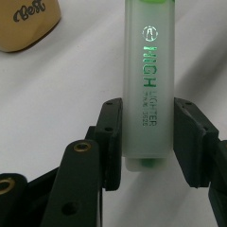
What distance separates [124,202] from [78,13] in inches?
8.03

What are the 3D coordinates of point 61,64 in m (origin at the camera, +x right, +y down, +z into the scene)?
(-0.047, -0.045, 0.196)

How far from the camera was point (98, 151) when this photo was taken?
0.068 metres

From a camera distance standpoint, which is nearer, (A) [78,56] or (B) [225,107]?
(B) [225,107]

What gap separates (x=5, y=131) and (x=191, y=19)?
0.655 ft

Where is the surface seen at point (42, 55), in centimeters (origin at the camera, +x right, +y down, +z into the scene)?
(-6.8, -5.7, 20.7)

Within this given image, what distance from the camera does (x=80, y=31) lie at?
0.712ft

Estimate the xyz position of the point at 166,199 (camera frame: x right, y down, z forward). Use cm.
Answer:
(3.2, 5.2, 12.2)

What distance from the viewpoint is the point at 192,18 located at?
20.3 centimetres

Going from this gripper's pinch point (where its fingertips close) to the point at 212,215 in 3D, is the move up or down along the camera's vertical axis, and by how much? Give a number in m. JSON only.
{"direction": "down", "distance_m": 0.052}

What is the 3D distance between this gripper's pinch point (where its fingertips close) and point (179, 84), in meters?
0.069

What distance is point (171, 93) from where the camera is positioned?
88mm

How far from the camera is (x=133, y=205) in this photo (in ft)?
0.405

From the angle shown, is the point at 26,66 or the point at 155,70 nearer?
the point at 155,70

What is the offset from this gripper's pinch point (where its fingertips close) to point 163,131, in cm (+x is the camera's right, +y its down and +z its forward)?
(0.1, 0.0, -2.6)

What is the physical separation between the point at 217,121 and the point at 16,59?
7.51 inches

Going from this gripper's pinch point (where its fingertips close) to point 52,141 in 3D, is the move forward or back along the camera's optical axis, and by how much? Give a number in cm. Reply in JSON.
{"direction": "forward", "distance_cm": 4.4}

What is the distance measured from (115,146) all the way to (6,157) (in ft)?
0.380

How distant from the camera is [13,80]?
0.195 meters

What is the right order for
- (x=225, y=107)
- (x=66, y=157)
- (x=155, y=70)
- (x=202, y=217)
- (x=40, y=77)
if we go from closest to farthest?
(x=66, y=157) < (x=155, y=70) < (x=202, y=217) < (x=225, y=107) < (x=40, y=77)

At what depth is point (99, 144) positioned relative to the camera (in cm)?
7.2

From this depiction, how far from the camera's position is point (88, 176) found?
5.7 centimetres

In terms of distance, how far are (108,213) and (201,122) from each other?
3.29 inches

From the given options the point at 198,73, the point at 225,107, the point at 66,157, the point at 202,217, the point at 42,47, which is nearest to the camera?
the point at 66,157

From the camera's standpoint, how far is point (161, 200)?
4.82 inches

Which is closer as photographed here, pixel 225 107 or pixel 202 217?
pixel 202 217

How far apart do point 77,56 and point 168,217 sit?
0.155m
